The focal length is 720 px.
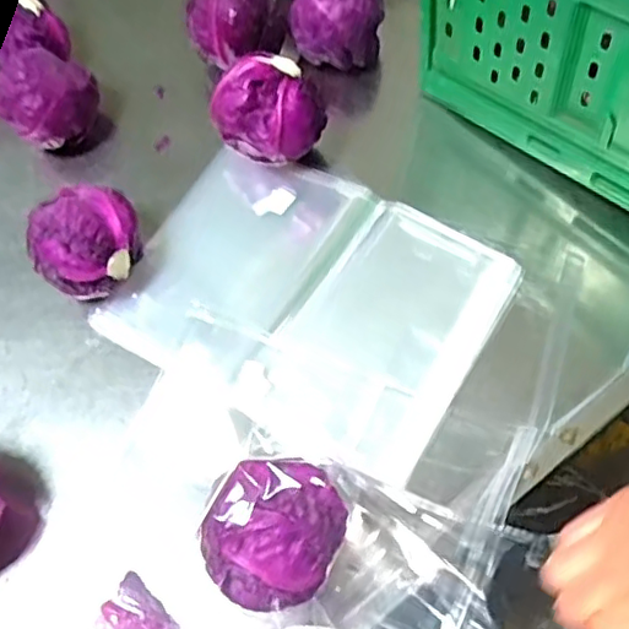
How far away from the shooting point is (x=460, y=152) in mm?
832

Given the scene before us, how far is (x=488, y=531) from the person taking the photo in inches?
21.31

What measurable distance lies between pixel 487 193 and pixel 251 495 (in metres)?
0.496

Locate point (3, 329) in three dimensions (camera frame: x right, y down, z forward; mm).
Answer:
(-296, 14, 687)

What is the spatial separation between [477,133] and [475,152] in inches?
1.24

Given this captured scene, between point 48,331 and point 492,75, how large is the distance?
49.5 centimetres

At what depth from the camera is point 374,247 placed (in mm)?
707

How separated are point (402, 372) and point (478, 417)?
83 millimetres

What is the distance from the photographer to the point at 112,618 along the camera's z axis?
0.560 metres

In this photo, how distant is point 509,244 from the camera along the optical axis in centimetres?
86.1

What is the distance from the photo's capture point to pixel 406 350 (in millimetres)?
666

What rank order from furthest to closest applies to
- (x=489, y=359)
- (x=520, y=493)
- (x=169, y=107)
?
(x=169, y=107)
(x=489, y=359)
(x=520, y=493)

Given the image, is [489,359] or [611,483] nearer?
[489,359]

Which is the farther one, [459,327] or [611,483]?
[611,483]

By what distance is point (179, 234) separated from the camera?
0.733 metres

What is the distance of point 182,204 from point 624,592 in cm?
56.5

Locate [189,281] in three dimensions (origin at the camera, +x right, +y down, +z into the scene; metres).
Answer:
(-0.123, -0.033, 0.710)

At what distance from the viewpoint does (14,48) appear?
2.447 ft

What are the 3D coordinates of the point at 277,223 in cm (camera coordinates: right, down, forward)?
(-3.7, -9.2, 73.2)

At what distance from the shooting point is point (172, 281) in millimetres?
713

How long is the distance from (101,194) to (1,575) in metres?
0.337

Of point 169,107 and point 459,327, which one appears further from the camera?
point 169,107

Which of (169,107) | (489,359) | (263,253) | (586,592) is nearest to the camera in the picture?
(586,592)
